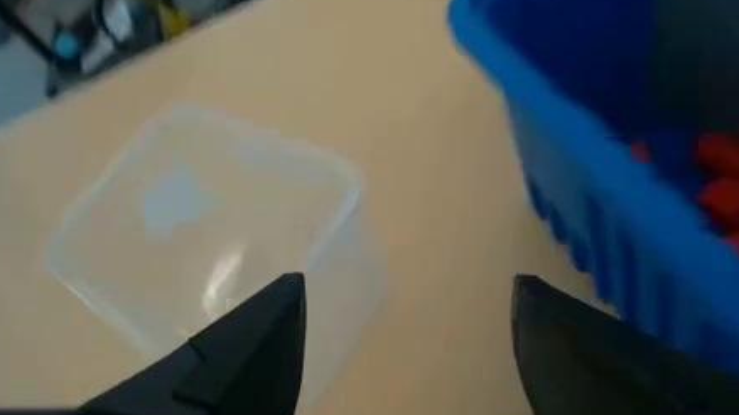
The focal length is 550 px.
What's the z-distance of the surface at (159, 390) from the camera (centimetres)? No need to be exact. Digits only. 6
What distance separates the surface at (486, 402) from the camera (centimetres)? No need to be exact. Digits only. 40
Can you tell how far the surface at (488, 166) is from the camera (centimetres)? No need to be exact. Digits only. 51
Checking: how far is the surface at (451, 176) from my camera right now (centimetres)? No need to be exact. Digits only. 52
